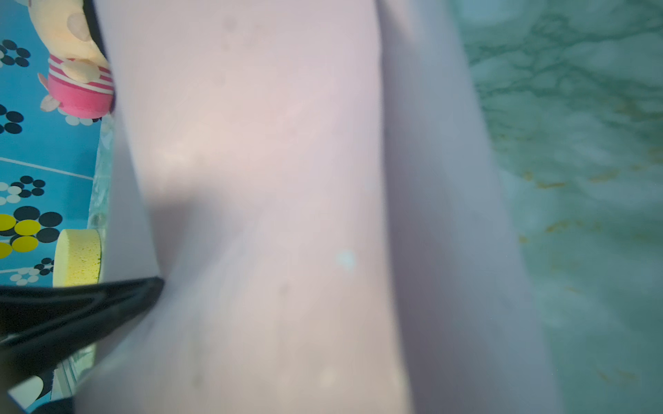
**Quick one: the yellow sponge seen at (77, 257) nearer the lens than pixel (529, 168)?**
no

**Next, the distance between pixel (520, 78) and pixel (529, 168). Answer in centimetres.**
roughly 3.5 centimetres

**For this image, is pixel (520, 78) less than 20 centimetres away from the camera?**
yes

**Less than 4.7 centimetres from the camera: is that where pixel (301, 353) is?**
no

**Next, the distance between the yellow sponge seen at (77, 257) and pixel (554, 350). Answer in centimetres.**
roughly 54.7 centimetres

